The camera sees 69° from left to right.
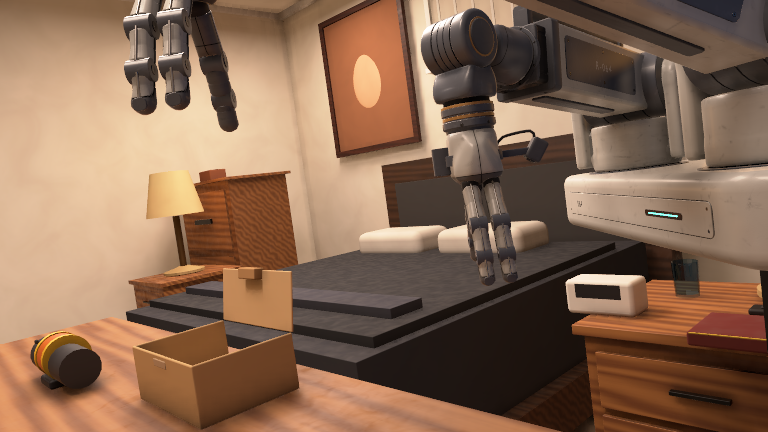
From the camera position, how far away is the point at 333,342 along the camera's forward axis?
160.4 centimetres

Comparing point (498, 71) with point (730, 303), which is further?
point (730, 303)

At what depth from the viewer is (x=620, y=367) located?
1.31 meters

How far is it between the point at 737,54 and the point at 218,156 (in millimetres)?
4489

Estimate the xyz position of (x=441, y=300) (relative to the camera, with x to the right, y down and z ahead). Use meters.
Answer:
(0.188, 0.276, 1.811)

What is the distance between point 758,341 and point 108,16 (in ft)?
14.65

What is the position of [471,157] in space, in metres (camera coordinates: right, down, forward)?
(0.092, -0.062, 0.586)

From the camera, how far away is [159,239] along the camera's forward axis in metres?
4.29

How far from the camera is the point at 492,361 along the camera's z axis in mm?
1778

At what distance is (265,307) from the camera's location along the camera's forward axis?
72.7 cm

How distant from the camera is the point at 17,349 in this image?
3.728 feet

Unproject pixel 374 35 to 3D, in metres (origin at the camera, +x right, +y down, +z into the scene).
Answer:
(-0.073, -1.386, 4.261)

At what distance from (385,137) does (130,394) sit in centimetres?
369.6

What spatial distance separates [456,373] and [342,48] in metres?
3.47

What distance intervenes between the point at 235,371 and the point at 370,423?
173 mm

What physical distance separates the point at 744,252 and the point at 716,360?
32.32 inches

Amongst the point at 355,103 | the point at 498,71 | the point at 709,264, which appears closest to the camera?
the point at 498,71

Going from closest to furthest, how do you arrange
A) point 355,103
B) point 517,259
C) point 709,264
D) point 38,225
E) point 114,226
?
1. point 517,259
2. point 709,264
3. point 38,225
4. point 114,226
5. point 355,103

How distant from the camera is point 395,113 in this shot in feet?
13.83

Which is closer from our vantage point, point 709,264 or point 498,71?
point 498,71

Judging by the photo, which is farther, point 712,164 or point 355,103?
point 355,103

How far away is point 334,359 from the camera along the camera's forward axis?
145.8 centimetres

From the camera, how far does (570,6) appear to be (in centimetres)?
51.4
